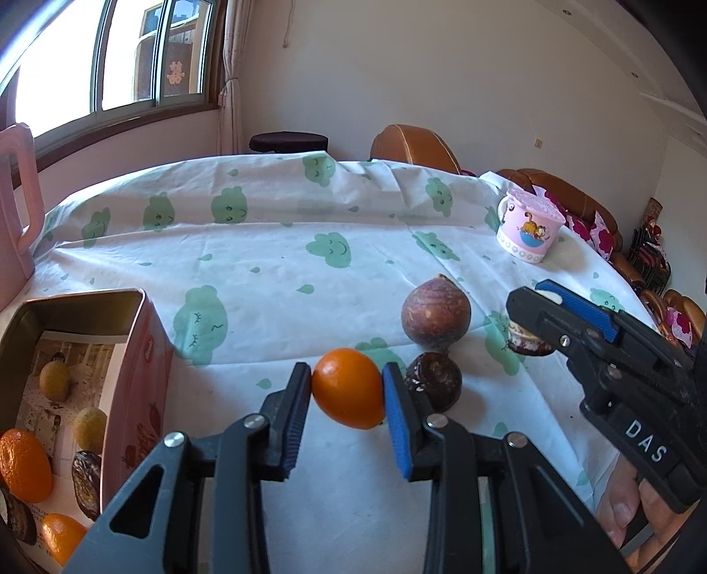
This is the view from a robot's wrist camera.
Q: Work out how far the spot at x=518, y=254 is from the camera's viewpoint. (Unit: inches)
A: Looks like 13.1 in.
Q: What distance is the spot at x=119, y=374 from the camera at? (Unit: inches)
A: About 3.3 in.
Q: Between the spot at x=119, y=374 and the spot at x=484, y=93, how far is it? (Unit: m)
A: About 2.763 m.
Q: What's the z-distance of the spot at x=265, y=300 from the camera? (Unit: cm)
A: The camera is 19.7 cm from the spot at x=265, y=300.
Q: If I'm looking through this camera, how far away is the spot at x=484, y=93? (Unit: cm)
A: I'd estimate 161.9 cm.
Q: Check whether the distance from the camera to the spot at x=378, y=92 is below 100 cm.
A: Nope.
